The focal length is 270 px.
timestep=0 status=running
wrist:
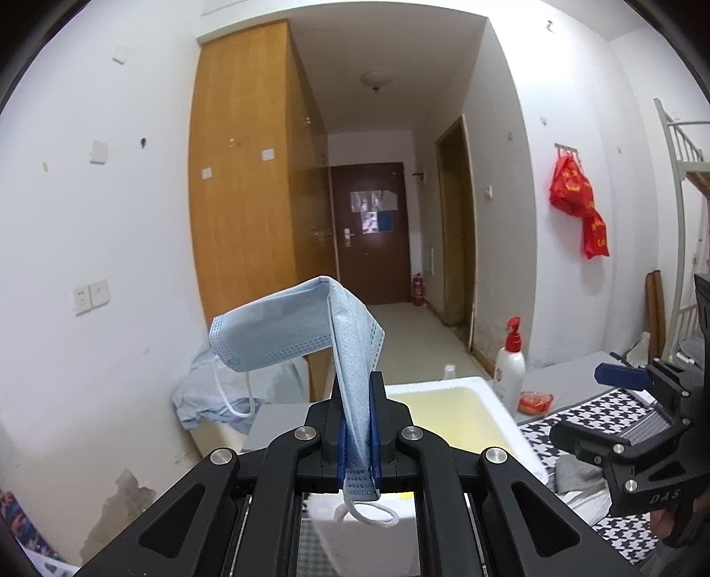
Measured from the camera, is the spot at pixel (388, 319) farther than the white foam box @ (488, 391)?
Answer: Yes
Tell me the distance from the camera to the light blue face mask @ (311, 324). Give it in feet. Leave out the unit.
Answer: 0.5
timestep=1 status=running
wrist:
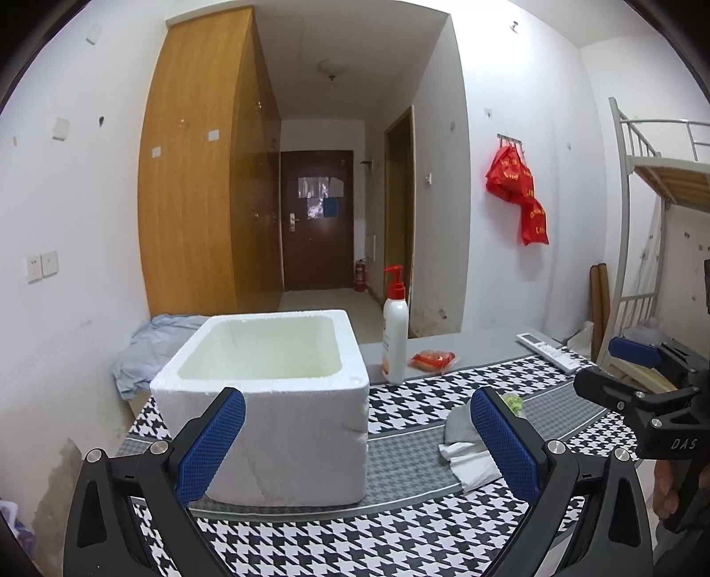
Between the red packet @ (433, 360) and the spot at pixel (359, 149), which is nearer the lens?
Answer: red packet @ (433, 360)
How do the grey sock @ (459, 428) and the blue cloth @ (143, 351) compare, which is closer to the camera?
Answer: grey sock
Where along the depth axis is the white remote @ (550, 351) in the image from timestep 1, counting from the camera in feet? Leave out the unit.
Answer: 1.6
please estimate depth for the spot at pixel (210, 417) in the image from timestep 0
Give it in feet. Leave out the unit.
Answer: 3.1
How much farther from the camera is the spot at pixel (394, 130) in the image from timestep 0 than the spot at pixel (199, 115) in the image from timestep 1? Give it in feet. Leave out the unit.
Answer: 7.4
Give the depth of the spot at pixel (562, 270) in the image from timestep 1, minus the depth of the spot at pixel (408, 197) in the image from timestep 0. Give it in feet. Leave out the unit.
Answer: -6.5
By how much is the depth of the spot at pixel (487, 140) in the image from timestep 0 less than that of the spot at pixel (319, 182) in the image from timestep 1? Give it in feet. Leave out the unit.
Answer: 6.7
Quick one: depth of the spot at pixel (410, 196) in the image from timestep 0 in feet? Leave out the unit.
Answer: 11.6
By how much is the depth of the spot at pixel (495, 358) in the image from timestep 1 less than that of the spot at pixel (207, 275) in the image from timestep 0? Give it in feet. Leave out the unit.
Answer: 2.6
